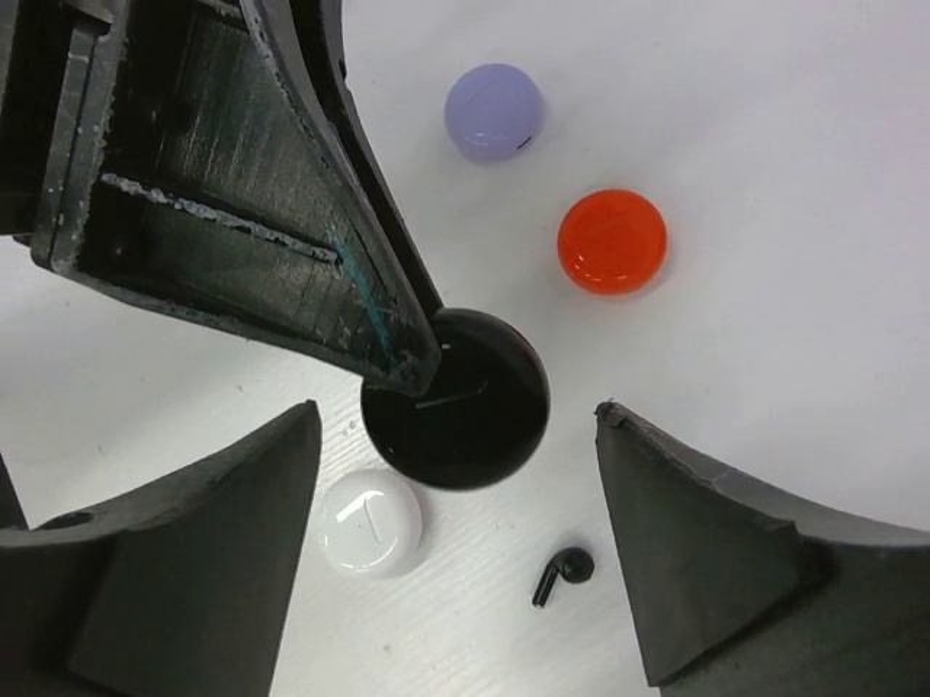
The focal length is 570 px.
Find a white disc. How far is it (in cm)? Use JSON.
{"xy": [374, 524], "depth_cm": 25.2}
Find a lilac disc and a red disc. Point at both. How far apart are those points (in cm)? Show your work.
Lilac disc: pixel (494, 111), depth: about 27.6 cm
Red disc: pixel (611, 240), depth: about 25.1 cm
Difference across the image: about 8.4 cm
Depth difference = 27.6 - 25.1 = 2.5 cm
Total distance = sqrt(difference across the image^2 + depth difference^2) = sqrt(8.4^2 + 2.5^2) = 8.8 cm
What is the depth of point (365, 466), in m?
0.28
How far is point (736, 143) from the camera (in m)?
0.27
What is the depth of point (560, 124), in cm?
28.8
